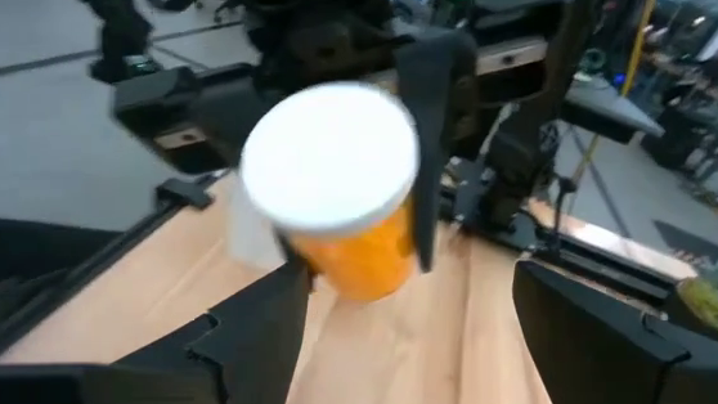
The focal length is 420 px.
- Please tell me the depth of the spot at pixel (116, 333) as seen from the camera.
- It's 33.5 centimetres away.
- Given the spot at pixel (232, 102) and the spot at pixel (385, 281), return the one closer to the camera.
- Going with the spot at pixel (385, 281).
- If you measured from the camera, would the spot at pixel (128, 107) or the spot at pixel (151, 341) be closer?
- The spot at pixel (128, 107), I think.
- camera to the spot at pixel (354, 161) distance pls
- Estimated at 10.6 centimetres.
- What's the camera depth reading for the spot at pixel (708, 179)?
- It's about 374.0 centimetres away.
